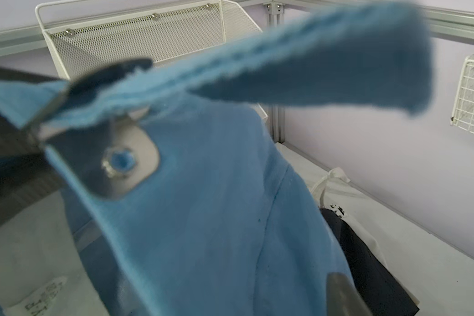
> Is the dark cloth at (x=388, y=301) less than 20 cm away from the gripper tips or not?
nope
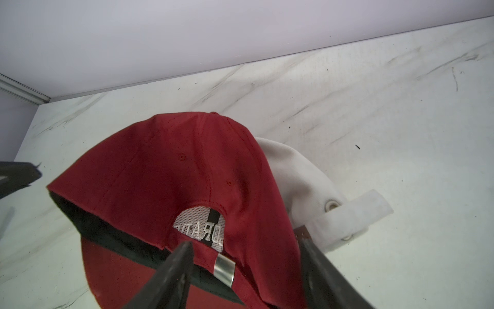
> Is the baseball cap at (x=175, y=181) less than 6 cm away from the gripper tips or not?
nope
